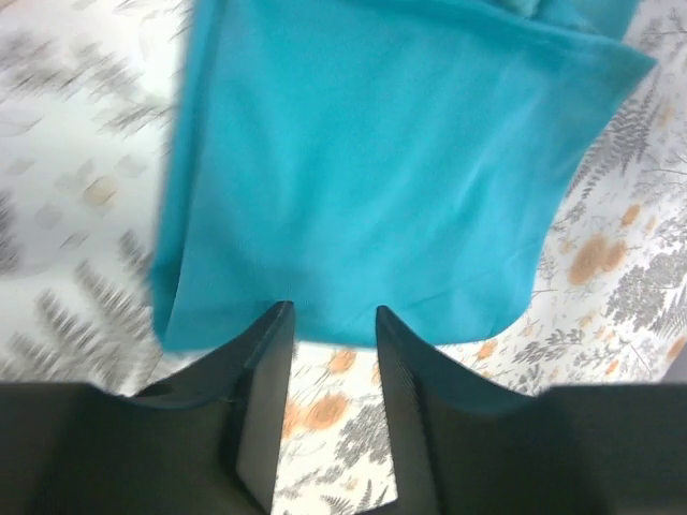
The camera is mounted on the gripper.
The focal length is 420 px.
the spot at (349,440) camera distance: 29.4 centimetres
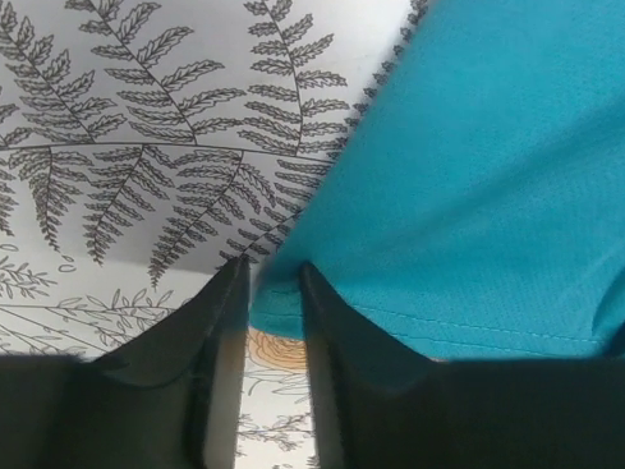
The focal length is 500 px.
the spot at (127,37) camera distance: 10.1 centimetres
